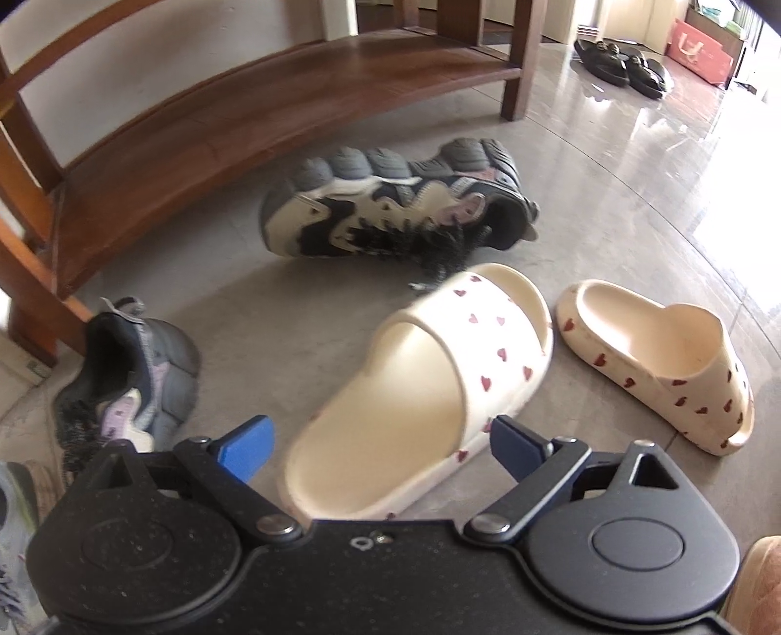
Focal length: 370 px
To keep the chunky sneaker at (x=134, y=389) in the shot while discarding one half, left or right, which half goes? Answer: right
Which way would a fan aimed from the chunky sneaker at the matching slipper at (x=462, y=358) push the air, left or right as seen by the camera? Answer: right
